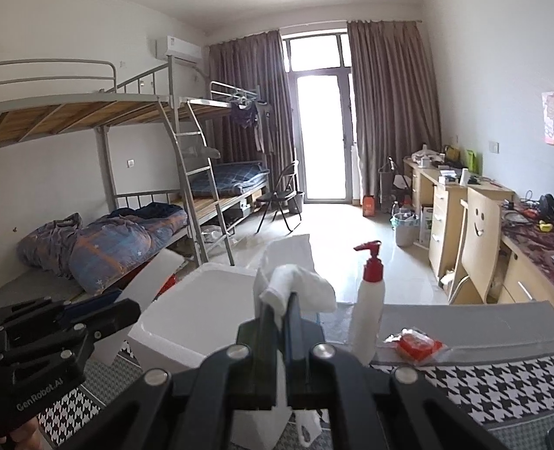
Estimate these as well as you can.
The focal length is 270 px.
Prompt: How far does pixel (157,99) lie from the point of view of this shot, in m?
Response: 1.634

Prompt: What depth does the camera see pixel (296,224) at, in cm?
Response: 323.7

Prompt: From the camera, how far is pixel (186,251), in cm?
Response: 243.8

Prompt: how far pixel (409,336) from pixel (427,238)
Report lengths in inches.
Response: 88.3

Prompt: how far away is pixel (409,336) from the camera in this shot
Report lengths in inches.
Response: 14.6

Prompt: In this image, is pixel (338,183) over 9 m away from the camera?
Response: No.

